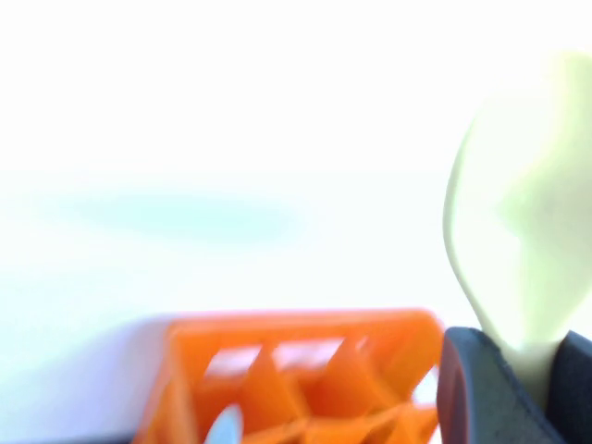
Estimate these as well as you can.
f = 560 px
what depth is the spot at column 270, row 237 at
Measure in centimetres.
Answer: Roughly 37.1 cm.
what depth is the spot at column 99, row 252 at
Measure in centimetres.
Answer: Roughly 32.7 cm.
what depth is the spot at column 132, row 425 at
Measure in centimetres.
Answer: Roughly 42.2 cm.
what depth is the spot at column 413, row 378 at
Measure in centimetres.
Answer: Roughly 45.2 cm.
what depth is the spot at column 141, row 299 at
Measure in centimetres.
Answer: Roughly 35.4 cm.
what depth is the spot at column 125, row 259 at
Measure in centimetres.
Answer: Roughly 33.6 cm.
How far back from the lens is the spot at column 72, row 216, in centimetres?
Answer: Its depth is about 31.1 cm.
